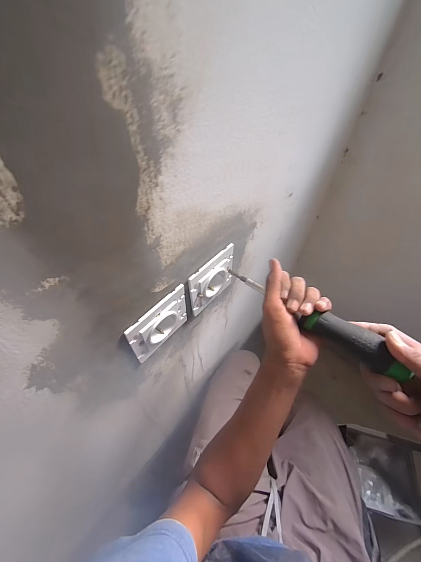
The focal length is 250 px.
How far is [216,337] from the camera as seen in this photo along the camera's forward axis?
532 mm

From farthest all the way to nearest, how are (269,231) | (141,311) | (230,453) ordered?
(269,231)
(230,453)
(141,311)

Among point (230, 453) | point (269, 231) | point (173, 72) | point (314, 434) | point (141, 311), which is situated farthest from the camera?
point (314, 434)

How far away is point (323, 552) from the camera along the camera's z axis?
16.60 inches

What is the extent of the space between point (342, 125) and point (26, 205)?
53.6cm

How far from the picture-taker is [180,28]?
133mm

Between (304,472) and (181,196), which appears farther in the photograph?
(304,472)

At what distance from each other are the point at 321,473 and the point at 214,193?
2.033ft

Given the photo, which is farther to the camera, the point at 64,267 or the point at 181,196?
the point at 181,196

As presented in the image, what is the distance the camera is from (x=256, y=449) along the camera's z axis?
323 millimetres

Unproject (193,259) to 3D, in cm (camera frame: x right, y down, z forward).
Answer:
(-2.0, -2.4, 28.0)

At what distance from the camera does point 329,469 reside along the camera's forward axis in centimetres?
53.7

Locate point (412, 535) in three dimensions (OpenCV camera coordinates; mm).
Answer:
(535, 674, 651)

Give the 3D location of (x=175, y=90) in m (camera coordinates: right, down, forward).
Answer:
(-0.021, -0.116, 0.150)

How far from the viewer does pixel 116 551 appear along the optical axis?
0.816 ft

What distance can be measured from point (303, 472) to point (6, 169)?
2.293ft

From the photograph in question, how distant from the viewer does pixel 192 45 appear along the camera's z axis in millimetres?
143

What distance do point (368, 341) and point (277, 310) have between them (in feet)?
0.32

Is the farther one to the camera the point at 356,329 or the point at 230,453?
the point at 230,453

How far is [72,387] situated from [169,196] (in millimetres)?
192

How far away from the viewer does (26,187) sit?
11.6 cm

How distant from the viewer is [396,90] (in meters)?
0.40

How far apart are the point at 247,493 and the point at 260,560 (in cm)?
9.7
